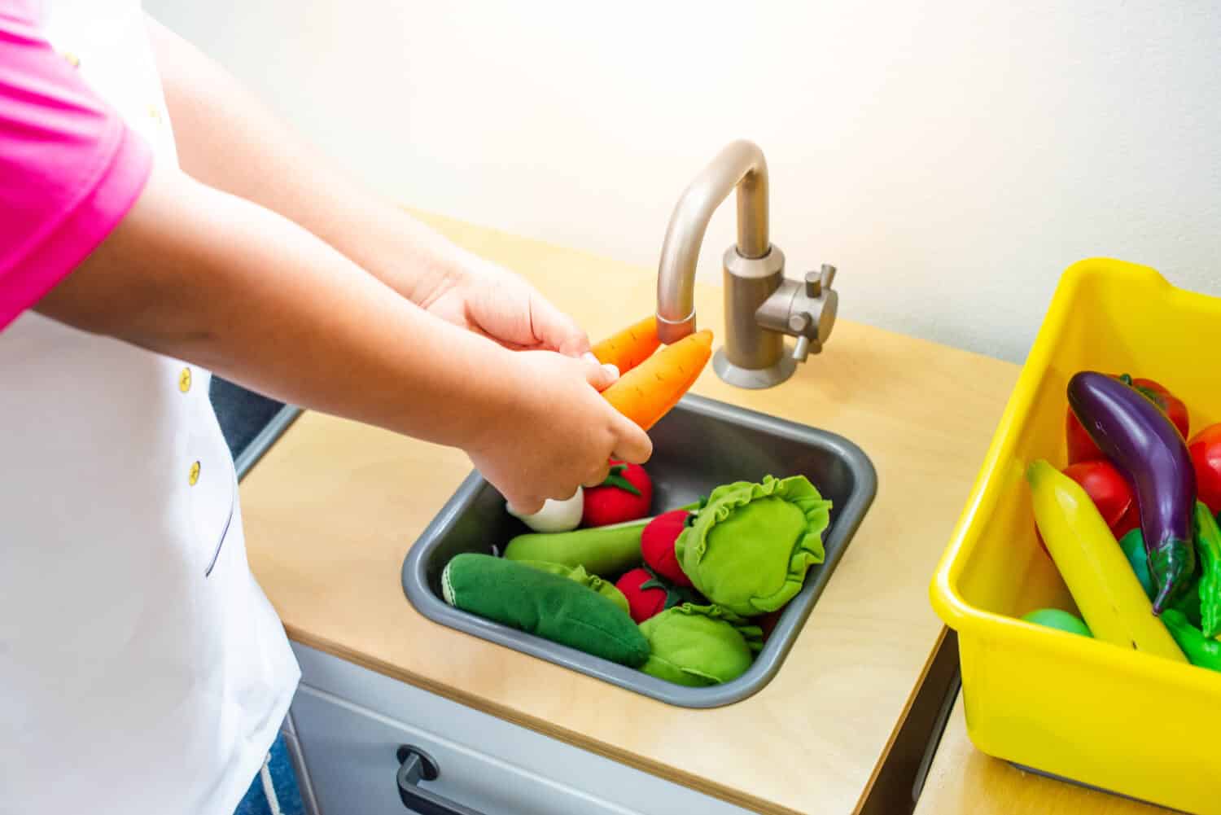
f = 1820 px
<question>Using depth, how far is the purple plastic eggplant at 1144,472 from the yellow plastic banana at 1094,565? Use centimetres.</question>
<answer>roughly 7 cm</answer>
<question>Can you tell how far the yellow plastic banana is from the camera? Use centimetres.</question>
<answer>Depth: 107 cm.</answer>
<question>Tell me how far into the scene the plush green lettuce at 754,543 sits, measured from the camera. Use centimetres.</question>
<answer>The camera is 120 cm from the plush green lettuce at 754,543.</answer>
